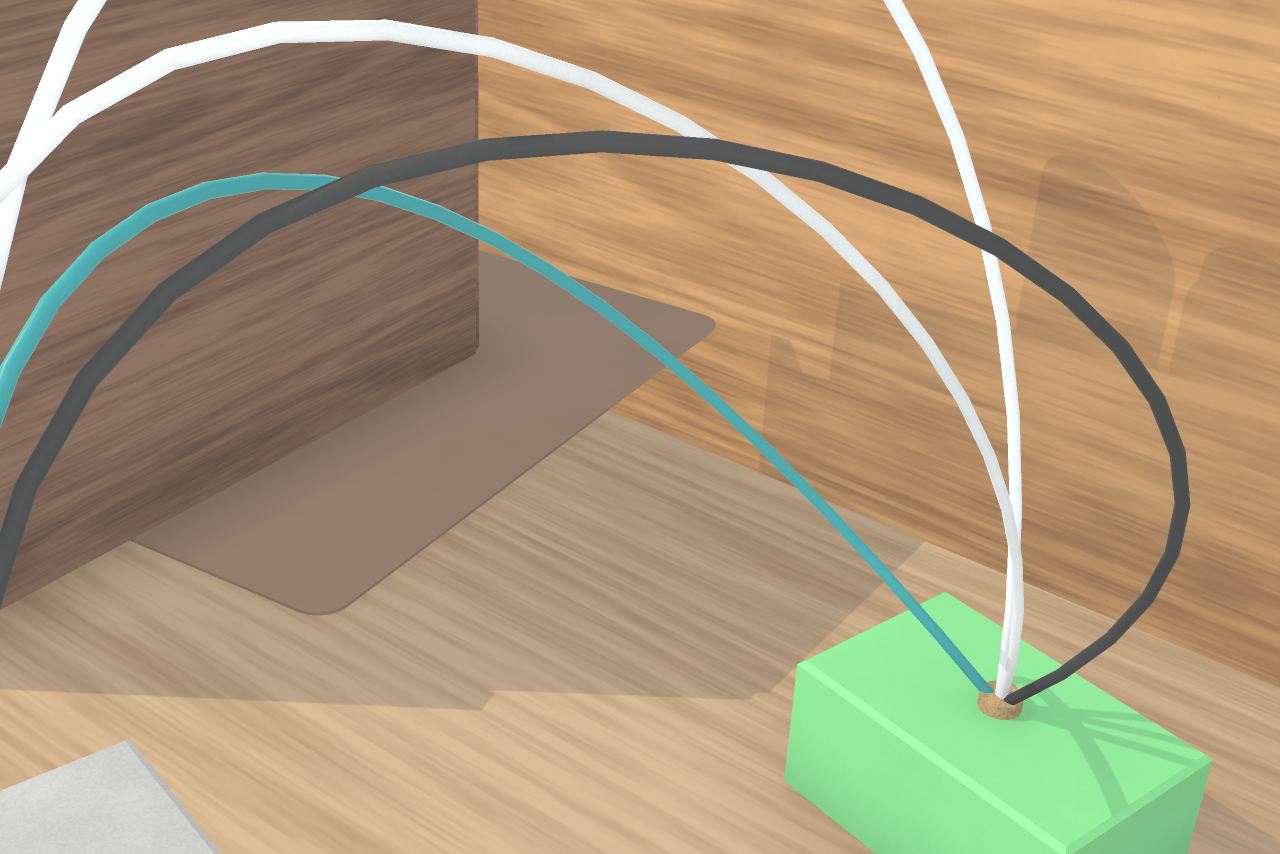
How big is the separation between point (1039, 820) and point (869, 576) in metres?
0.220

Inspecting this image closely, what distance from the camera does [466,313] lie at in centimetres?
86.3

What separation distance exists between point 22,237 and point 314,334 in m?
0.174

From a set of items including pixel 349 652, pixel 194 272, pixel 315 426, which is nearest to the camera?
pixel 194 272

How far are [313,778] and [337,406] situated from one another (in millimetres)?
253

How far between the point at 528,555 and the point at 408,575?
2.09 inches

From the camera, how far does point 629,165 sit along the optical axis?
1.229 meters

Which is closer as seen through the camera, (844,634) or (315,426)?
(844,634)

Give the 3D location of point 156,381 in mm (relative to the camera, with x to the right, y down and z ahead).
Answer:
(-203, -19, 696)

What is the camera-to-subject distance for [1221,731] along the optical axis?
63.4 cm

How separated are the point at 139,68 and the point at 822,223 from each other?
0.162m

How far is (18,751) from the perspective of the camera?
59.4 cm

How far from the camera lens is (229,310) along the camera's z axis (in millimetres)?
719

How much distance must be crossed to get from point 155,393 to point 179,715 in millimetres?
150

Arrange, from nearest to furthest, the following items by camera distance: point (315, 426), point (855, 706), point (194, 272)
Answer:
point (194, 272) < point (855, 706) < point (315, 426)

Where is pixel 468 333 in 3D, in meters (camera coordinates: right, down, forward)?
(-0.090, -0.049, 0.870)

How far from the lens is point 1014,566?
0.502 m

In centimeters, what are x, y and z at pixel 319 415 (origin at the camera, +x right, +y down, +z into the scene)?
(-15.3, -0.5, 79.1)

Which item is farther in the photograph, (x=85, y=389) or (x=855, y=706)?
(x=855, y=706)

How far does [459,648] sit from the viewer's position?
0.658m

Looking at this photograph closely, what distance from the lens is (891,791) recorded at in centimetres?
54.9

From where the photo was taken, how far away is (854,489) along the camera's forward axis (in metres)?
1.210
